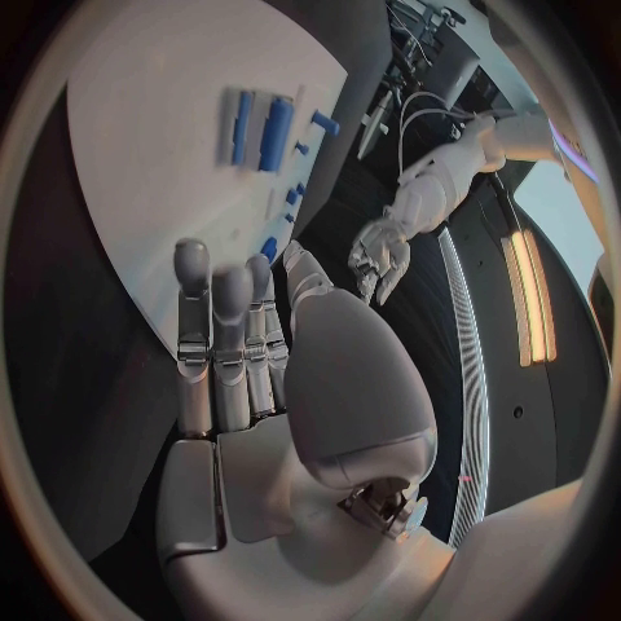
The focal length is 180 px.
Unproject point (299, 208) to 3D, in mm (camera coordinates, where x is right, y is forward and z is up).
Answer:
(-18, 445, 221)

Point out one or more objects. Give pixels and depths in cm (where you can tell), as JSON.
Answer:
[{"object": "board", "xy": [154, 144]}, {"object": "block", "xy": [274, 130], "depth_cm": 12.8}]

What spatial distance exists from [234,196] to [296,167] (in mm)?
152

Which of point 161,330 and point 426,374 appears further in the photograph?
point 426,374

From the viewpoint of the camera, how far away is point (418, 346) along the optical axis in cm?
118.2

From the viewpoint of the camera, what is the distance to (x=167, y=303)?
0.149 m

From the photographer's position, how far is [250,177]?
177 millimetres

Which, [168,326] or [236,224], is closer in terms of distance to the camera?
[168,326]

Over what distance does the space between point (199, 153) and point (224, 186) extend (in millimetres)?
49

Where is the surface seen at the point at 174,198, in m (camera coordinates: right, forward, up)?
(-0.102, 0.101, 0.069)

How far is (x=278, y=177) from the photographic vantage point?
0.774 ft

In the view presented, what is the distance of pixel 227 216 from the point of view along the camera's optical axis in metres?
0.179

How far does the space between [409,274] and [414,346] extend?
0.613 m

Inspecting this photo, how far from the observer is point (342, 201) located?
5.050 feet

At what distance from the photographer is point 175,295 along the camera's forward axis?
15.8 centimetres

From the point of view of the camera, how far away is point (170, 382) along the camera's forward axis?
0.696 feet

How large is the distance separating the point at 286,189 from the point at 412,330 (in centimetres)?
131.0

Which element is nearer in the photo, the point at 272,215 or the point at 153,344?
the point at 153,344
